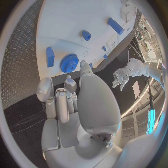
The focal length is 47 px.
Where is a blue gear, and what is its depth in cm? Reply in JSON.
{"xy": [69, 63], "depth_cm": 12.0}
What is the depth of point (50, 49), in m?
0.064
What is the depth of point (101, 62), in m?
0.365
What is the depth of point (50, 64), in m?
0.069
